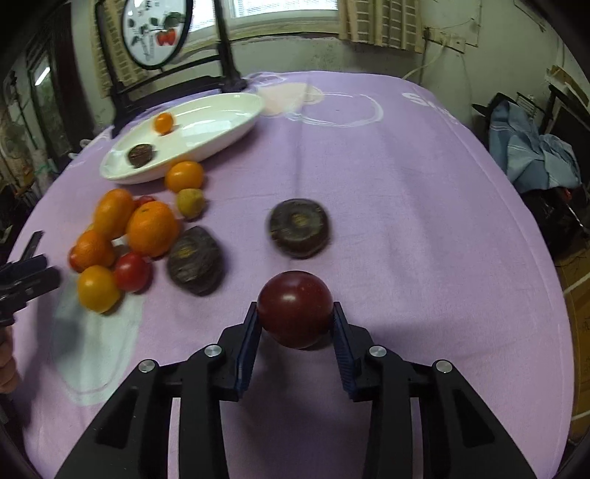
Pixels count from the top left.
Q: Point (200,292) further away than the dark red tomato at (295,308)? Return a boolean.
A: True
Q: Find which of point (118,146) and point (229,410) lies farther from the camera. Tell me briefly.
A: Point (118,146), by depth.
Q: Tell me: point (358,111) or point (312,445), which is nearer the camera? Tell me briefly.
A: Point (312,445) is the nearer one.
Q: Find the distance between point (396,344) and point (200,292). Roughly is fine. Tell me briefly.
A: Around 12 cm.
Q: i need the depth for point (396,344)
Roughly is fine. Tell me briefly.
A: About 11 cm.
